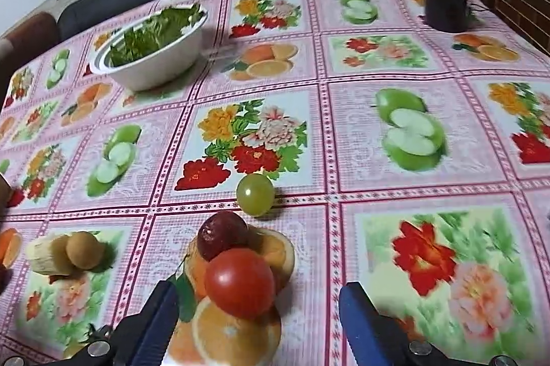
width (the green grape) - 2 cm.
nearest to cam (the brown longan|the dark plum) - The dark plum.
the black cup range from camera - 25 cm.
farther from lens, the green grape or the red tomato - The green grape.
